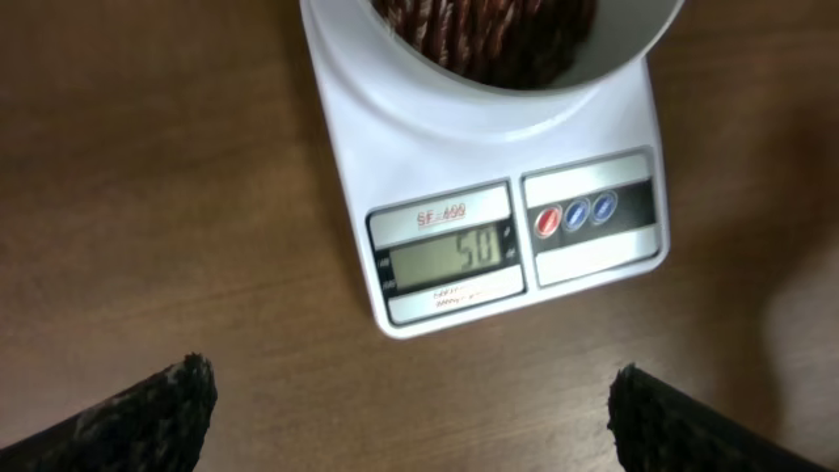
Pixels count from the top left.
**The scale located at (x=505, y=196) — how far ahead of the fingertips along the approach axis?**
4.6 in

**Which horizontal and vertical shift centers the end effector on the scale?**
Right 1.6 in, up 0.1 in

